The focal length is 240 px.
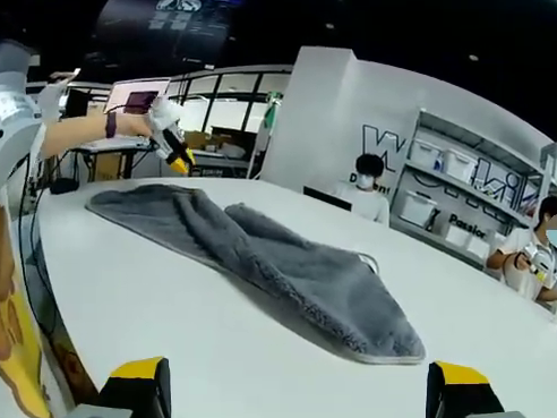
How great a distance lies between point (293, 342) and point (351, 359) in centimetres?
6.5

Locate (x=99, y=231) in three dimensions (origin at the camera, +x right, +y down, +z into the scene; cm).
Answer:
(-32.1, 2.3, 33.7)

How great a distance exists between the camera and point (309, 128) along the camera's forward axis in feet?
9.415

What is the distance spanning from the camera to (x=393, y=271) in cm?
50.2

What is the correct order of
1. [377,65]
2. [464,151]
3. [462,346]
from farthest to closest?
[377,65] > [464,151] > [462,346]

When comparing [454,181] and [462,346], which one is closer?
[462,346]

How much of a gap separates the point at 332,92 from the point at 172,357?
3.095 metres

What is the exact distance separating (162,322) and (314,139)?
113.36 inches

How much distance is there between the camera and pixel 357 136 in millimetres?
2636

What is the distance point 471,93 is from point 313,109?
2053 mm

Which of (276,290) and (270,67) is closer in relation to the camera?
(276,290)

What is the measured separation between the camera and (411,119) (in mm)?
2327

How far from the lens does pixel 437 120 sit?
1889 millimetres

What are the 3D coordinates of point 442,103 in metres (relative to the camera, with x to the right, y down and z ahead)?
(1.845, -1.350, 2.133)

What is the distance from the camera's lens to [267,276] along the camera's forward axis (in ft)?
1.011

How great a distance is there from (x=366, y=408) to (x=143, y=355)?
202 millimetres

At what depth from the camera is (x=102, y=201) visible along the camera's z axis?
1.449ft

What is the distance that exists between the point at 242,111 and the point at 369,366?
4369mm

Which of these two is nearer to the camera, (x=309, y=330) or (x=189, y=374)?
(x=189, y=374)

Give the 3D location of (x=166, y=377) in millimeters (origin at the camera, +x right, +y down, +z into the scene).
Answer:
(-55, 75, 82)

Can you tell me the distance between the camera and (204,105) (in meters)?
4.459

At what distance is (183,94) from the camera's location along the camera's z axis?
4723mm

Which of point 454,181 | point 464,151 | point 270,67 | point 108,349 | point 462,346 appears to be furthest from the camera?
point 270,67
